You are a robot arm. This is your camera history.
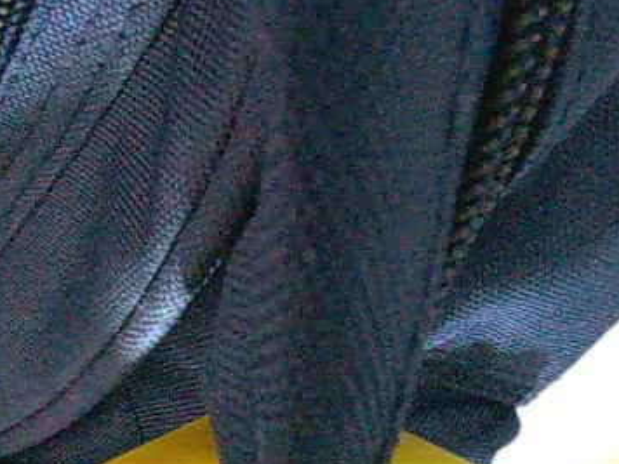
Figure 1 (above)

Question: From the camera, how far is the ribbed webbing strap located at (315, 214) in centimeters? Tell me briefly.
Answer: 6.6 cm.

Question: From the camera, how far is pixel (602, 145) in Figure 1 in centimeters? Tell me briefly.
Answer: 9.6 cm or so.

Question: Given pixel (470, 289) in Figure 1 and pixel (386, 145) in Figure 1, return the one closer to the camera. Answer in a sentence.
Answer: The nearer one is pixel (386, 145) in Figure 1.

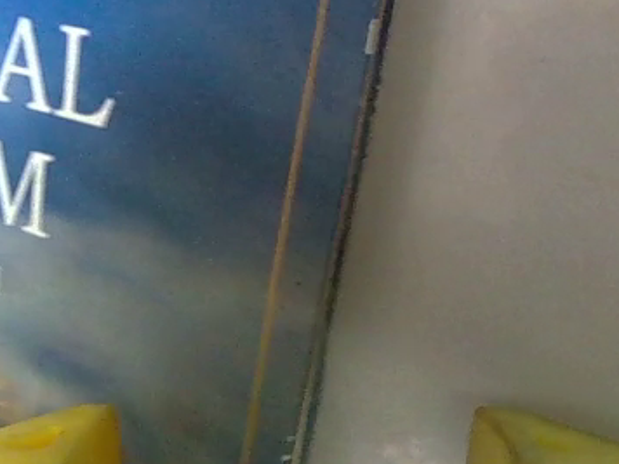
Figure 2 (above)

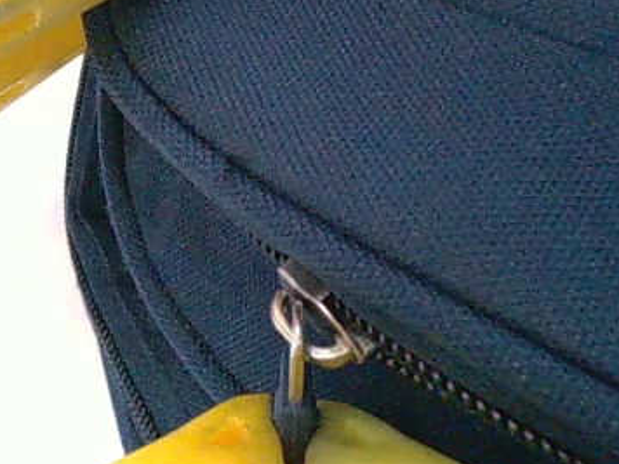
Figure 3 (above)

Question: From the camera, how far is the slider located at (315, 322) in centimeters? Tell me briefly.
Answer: Depth: 8.4 cm.

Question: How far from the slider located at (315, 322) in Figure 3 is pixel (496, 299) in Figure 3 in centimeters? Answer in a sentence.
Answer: I get 2.3 cm.

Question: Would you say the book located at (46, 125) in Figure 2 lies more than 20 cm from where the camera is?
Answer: no

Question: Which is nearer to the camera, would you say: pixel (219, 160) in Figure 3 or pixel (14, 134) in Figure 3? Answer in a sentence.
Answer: Pixel (219, 160) in Figure 3 is closer to the camera.

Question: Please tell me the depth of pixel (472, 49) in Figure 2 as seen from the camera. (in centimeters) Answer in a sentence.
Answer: Pixel (472, 49) in Figure 2 sits about 8.8 cm away.

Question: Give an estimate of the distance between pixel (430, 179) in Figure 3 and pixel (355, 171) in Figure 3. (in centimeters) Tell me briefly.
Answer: Approximately 0.9 cm.

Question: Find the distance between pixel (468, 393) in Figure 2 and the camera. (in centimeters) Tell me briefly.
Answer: 9.8 cm from the camera.

